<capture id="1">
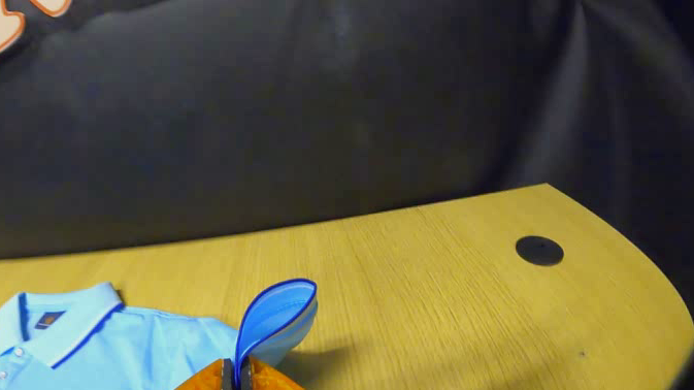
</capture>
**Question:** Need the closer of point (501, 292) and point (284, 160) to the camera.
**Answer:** point (501, 292)

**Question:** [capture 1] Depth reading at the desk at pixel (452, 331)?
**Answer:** 23.4 cm

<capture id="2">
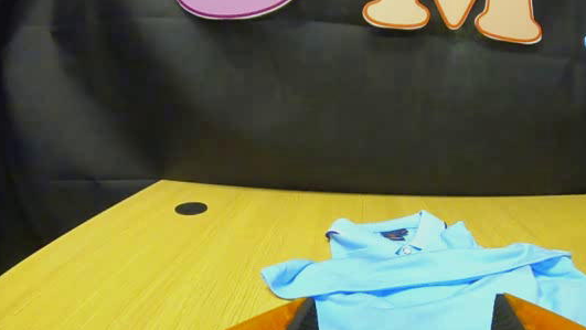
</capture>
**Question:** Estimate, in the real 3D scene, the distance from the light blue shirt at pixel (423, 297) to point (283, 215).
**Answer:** 26.8 cm

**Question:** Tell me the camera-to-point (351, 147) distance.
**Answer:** 59.7 cm

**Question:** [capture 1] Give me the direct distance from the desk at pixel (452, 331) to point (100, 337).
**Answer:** 31.2 cm

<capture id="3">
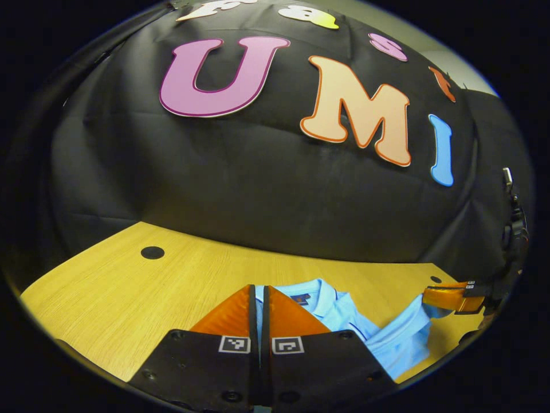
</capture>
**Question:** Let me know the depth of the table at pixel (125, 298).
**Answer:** 16.7 cm

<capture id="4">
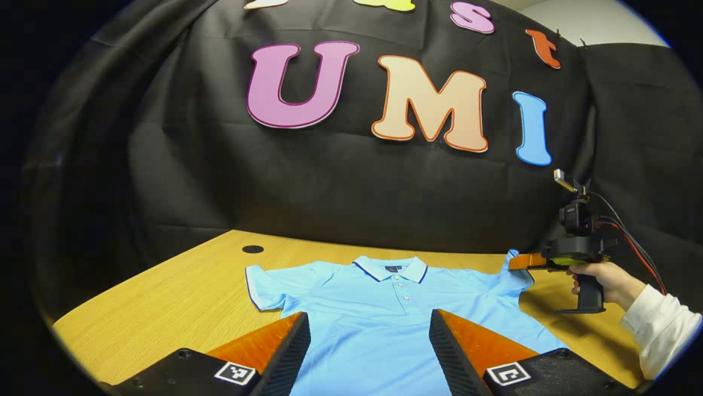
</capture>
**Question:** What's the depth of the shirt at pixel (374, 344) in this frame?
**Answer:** 22.5 cm

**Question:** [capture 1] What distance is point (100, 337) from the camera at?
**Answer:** 21.4 cm

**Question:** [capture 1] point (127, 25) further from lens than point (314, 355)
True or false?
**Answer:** true

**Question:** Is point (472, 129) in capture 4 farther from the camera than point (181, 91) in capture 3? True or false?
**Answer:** true

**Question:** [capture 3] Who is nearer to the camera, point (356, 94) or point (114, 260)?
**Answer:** point (114, 260)

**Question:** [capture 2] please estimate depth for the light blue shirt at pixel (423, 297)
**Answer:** 28.9 cm

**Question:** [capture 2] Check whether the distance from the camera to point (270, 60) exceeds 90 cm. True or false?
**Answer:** false

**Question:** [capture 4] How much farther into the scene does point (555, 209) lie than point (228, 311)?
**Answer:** 33.4 cm

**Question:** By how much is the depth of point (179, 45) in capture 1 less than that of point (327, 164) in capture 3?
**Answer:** 10.3 cm

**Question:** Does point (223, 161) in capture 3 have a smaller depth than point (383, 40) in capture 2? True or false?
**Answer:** true

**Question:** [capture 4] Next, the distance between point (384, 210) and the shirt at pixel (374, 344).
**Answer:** 44.6 cm

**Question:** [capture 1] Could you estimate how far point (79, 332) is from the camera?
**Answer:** 20.9 cm

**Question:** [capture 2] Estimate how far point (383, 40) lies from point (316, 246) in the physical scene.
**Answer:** 38.6 cm

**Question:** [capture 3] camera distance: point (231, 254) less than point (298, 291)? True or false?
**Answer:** false

